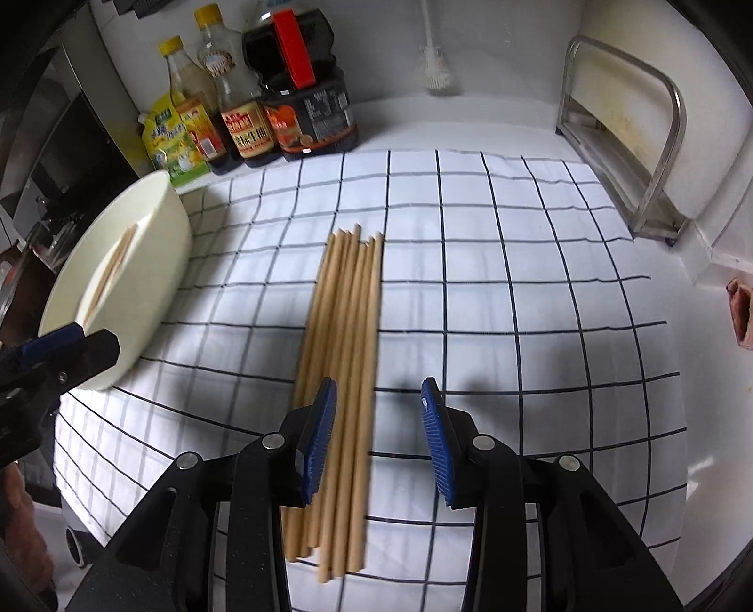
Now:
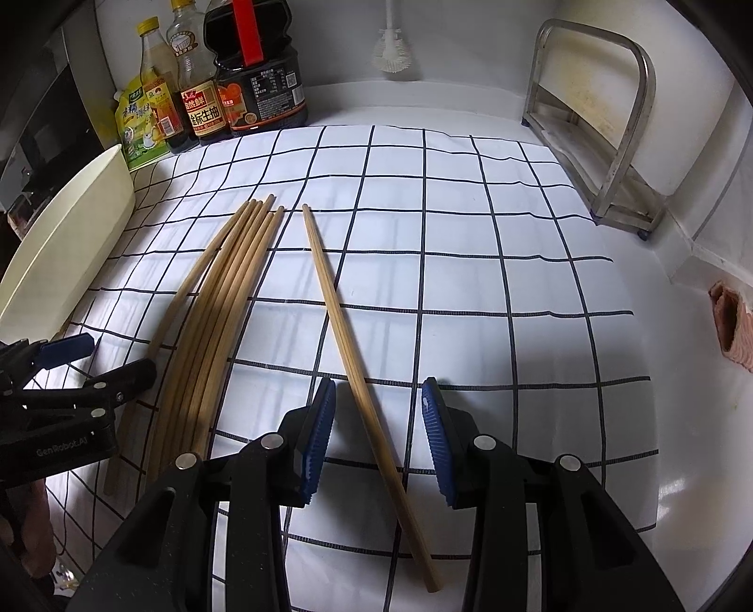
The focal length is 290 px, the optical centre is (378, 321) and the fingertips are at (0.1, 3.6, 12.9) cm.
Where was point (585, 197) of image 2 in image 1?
[624, 215]
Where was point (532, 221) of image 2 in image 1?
[587, 246]
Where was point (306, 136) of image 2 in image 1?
[372, 161]
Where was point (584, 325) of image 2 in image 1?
[632, 335]
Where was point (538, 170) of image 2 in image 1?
[584, 192]
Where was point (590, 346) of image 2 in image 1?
[636, 352]
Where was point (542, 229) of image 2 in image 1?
[596, 253]
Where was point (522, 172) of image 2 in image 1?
[572, 196]
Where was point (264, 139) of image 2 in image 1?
[328, 164]
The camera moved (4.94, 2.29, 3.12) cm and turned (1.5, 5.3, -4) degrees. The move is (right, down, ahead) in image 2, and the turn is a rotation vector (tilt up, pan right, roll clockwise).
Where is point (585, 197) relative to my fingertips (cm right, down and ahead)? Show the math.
In image 1: (624, 215)
Lens distortion: large, but it mostly cancels out here
With the camera's turn undone = (624, 215) rotated by (-1.5, -5.3, 4) degrees = (585, 246)
Parallax in y = 246 - 197 = 49 px
Pixels from centre = 246 - 321 = -75 px
Depth = (focal length * move down - pixels from centre * move ahead) / parallax = (290 * 2.29 - (-75) * 3.12) / 49 = (664.1 - (-234)) / 49 = 898.1 / 49 = 18.3 cm
Right of the camera ~ 17.6 cm
Down from the camera ~ -10.6 cm
From the fingertips = (right, down, depth) - fingertips = (17.6, -10.6, 18.3) - (0.1, 3.6, 12.9) = (17.5, -14.2, 5.4) cm
Is that point where the fingertips would close? no
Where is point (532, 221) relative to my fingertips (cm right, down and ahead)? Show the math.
In image 1: (587, 246)
Lens distortion: large, but it mostly cancels out here
With the camera's turn undone = (587, 246) rotated by (-1.5, -5.3, 4) degrees = (552, 271)
Parallax in y = 271 - 221 = 50 px
Pixels from centre = 271 - 321 = -50 px
Depth = (focal length * move down - pixels from centre * move ahead) / parallax = (290 * 2.29 - (-50) * 3.12) / 50 = (664.1 - (-156)) / 50 = 820.1 / 50 = 16.4 cm
Right of the camera ~ 10.1 cm
Down from the camera ~ -6.6 cm
From the fingertips = (right, down, depth) - fingertips = (10.1, -6.6, 16.4) - (0.1, 3.6, 12.9) = (10.0, -10.2, 3.5) cm
Is that point where the fingertips would close? no
